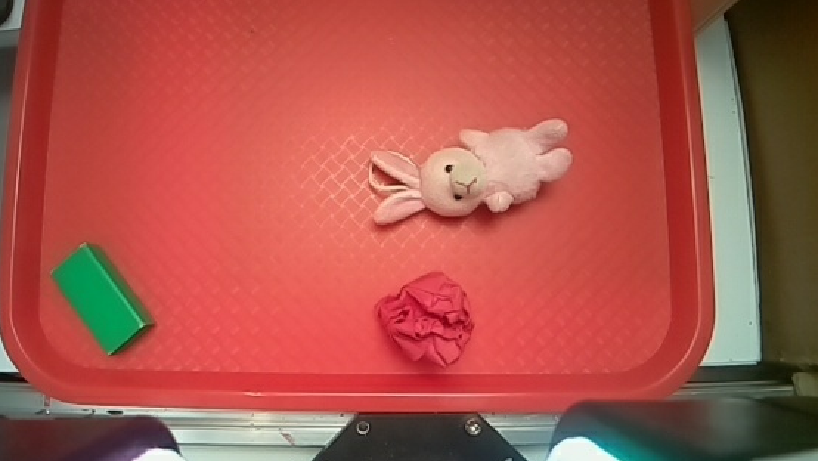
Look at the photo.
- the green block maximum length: 6.2 centimeters
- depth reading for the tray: 27.1 centimeters
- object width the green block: 3.4 centimeters
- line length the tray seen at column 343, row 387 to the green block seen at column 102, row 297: 14.8 centimeters
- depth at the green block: 27.7 centimeters
